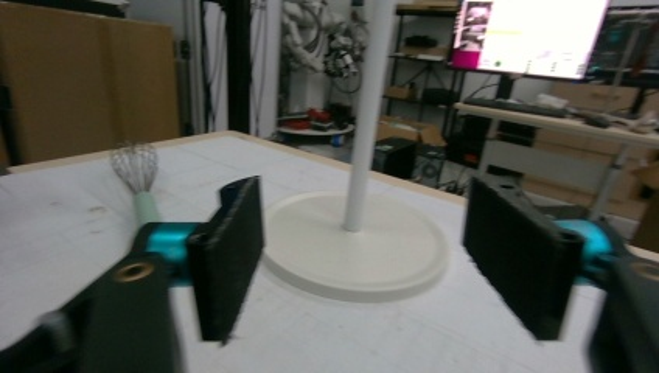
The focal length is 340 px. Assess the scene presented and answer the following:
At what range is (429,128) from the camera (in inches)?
114.92

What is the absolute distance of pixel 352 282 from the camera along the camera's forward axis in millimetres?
287

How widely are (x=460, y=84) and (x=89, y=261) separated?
10.721ft

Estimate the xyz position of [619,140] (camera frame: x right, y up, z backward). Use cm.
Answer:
(107.0, 16.7, -123.7)

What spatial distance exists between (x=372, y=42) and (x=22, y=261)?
14.20 inches

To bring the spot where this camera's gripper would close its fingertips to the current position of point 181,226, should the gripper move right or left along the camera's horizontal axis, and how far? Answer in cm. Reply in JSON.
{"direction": "left", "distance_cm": 4.4}

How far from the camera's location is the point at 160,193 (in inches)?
17.36

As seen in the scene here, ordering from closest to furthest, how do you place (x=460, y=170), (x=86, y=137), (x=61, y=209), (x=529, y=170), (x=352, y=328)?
(x=352, y=328) → (x=61, y=209) → (x=86, y=137) → (x=529, y=170) → (x=460, y=170)

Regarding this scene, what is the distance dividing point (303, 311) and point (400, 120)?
3.092 m

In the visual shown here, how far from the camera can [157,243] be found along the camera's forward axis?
76 mm

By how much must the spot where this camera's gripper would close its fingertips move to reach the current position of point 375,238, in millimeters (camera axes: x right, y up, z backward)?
(40, -49, -245)

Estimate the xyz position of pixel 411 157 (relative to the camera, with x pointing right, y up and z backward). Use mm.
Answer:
(486, 166, -2009)

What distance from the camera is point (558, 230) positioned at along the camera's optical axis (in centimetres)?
7.0

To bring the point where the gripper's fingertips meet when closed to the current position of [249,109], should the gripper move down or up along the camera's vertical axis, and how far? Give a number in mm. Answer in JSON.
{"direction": "up", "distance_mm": 368}

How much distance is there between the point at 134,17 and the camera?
2034mm

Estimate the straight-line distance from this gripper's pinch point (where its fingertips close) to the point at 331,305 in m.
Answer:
0.186

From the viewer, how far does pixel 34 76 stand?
5.012 feet

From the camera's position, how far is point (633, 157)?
2.024 m

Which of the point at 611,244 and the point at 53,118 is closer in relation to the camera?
the point at 611,244

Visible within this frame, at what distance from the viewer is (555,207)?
2084 millimetres

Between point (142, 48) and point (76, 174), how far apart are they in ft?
5.474

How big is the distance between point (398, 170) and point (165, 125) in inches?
56.58

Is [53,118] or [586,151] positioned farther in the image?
[586,151]

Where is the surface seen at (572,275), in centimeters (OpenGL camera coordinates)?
(4.9, -1.8, -6.7)

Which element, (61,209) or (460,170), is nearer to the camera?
(61,209)

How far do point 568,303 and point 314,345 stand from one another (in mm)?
197

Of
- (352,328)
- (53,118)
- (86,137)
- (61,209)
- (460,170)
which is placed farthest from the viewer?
(460,170)
